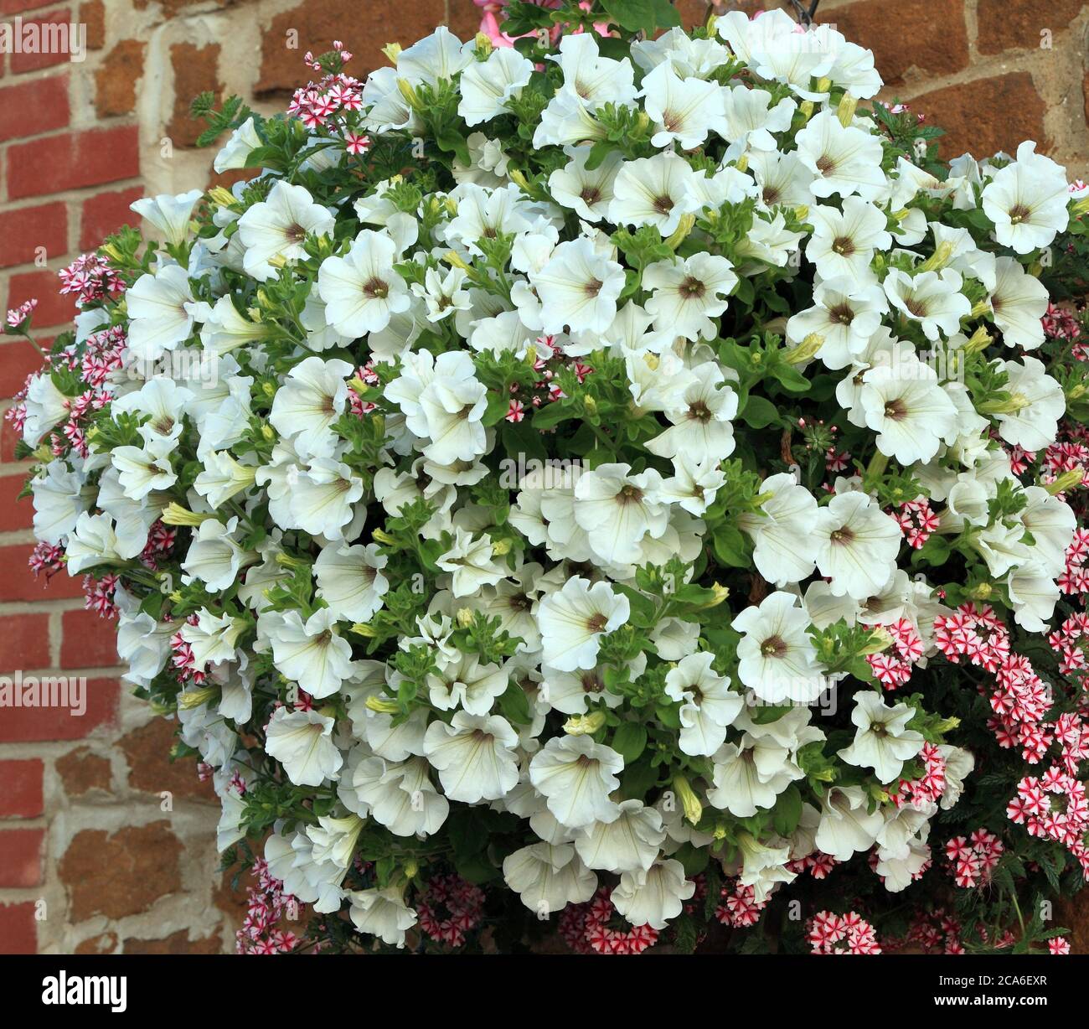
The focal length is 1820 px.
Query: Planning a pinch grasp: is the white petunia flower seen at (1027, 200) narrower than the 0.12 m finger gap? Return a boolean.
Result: true
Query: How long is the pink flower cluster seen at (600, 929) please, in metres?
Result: The real-world length of the pink flower cluster seen at (600, 929) comes to approximately 0.07 m.
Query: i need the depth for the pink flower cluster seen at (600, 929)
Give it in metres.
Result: Along the camera's viewing axis, the pink flower cluster seen at (600, 929) is 1.22 m out.
